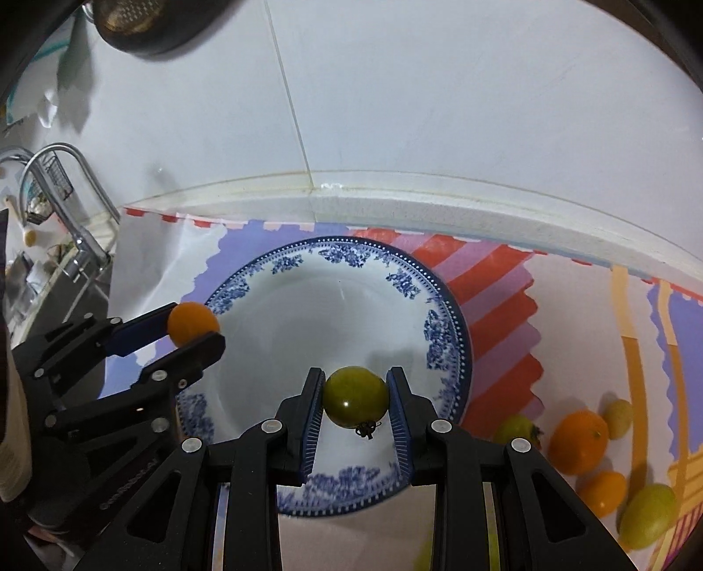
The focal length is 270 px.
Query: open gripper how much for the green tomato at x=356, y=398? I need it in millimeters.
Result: 28 millimeters
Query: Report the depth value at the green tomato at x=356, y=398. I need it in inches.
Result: 4.0 inches
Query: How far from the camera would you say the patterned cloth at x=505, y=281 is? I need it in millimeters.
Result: 199 millimeters
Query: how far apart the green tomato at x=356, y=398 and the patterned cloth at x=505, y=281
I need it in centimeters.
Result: 16.7 centimeters
